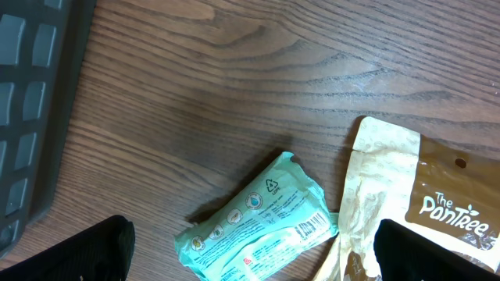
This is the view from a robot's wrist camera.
Question: Which horizontal direction in the frame should the gripper slide to line up with the green packet?
(1) right
(2) left
Answer: 1

Question: is the barcode label farther than 8 inches from the gripper fingertips, measured straight-line?
(1) No
(2) Yes
Answer: 1

Question: do the fingertips undershoot the green packet when the gripper goes 5 inches forward?
(1) Yes
(2) No
Answer: 2

